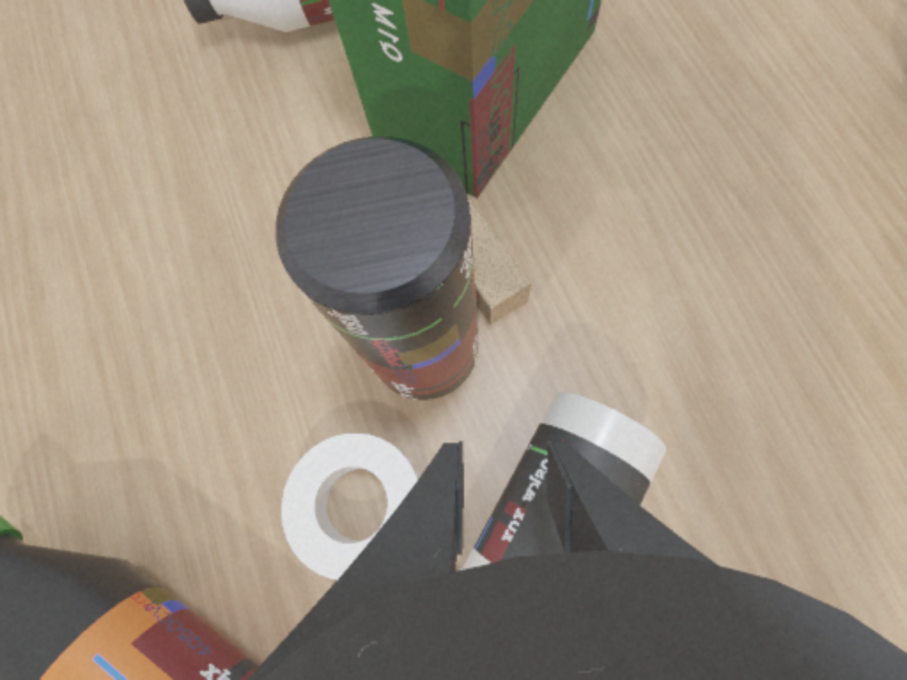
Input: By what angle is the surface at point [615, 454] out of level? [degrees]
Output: about 11°
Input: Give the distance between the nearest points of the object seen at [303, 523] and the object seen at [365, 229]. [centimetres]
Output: about 2.3 cm
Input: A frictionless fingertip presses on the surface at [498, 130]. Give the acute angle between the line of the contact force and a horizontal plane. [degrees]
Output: about 0°
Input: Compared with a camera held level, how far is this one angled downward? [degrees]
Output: about 73°
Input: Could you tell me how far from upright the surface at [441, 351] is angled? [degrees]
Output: about 0°
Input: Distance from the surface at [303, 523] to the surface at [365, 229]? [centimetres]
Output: about 14.7 cm
